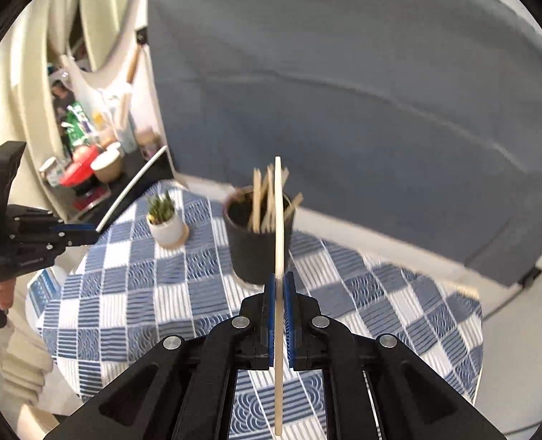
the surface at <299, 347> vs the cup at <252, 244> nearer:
the surface at <299, 347>
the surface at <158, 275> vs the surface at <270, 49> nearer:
the surface at <270, 49>
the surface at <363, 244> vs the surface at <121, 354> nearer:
the surface at <121, 354>
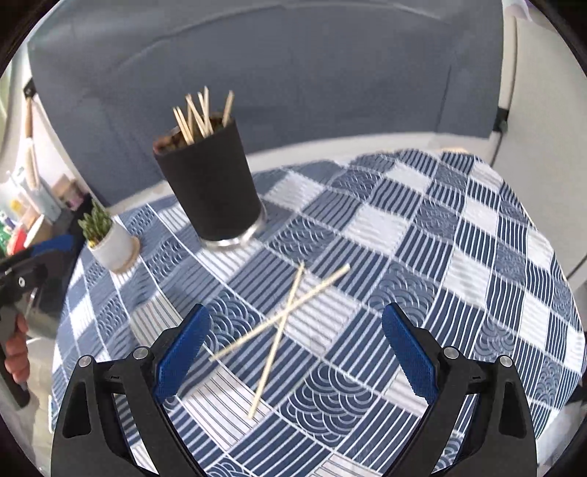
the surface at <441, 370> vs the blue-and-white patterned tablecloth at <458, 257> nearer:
the surface at <441, 370>
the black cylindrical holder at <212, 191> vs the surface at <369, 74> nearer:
the black cylindrical holder at <212, 191>
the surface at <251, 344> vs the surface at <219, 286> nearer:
the surface at <251, 344>
